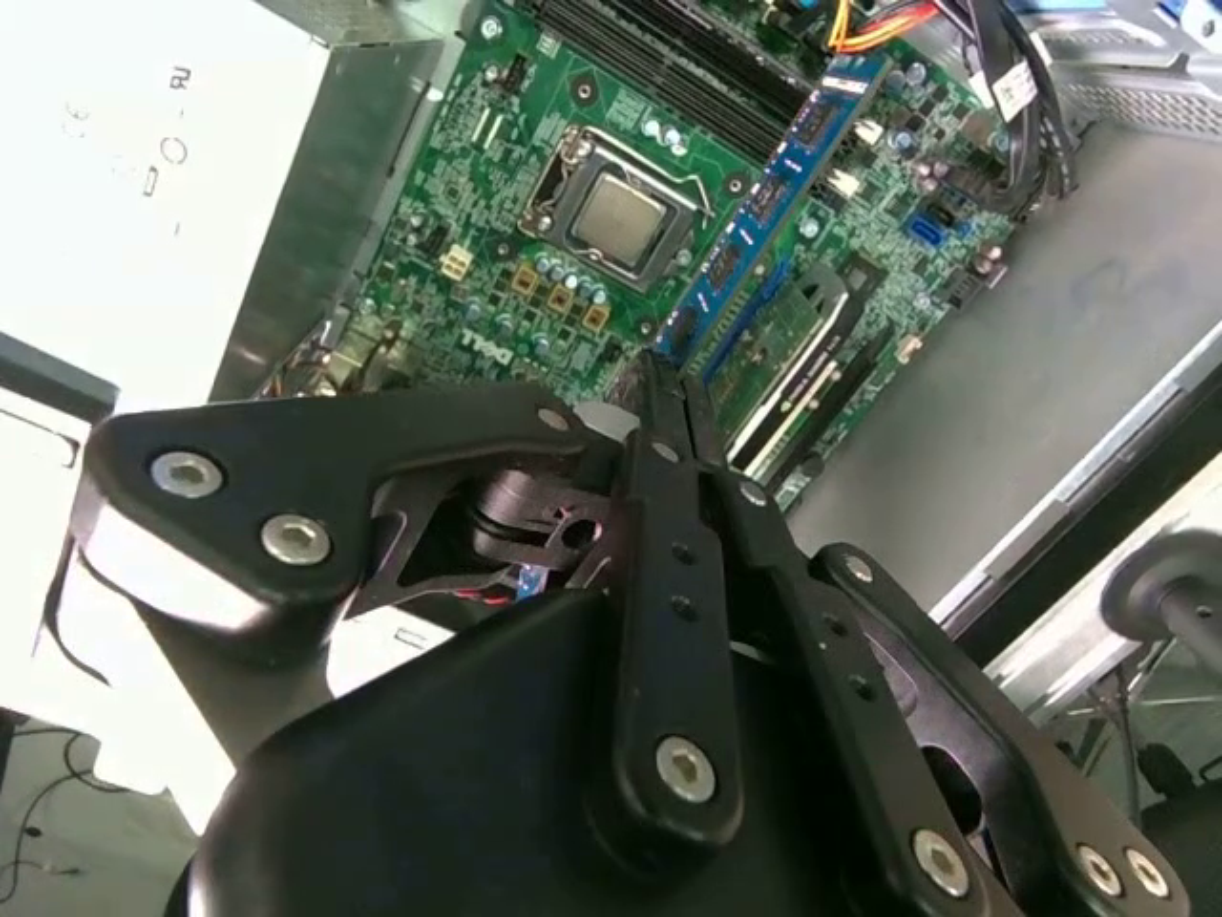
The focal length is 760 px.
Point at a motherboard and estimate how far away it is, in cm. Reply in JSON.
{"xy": [608, 134], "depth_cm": 31.6}
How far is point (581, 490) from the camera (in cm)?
12.3
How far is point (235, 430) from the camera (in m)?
0.08
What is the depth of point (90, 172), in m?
0.19
